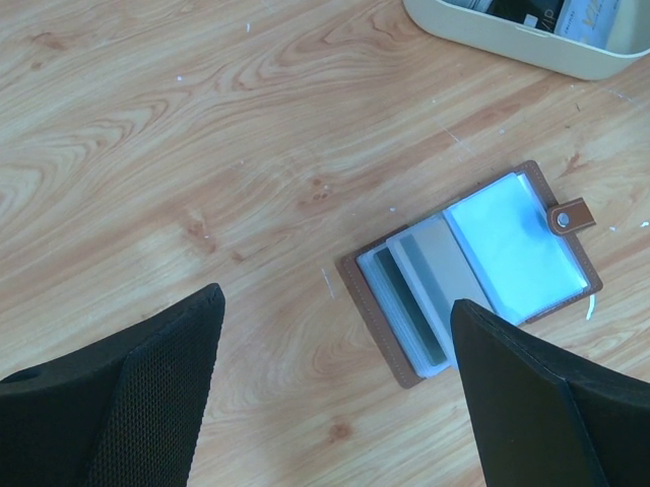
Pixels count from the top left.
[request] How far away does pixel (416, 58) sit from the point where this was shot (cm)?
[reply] About 33.3 cm.
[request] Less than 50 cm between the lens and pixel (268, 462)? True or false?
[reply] True
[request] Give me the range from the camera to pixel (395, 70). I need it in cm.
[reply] Pixel (395, 70) sits about 33.2 cm away.
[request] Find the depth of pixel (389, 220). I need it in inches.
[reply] Pixel (389, 220) sits about 12.6 in away.
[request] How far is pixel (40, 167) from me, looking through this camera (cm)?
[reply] About 31.8 cm from the camera.
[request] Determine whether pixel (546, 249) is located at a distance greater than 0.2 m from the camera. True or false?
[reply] True
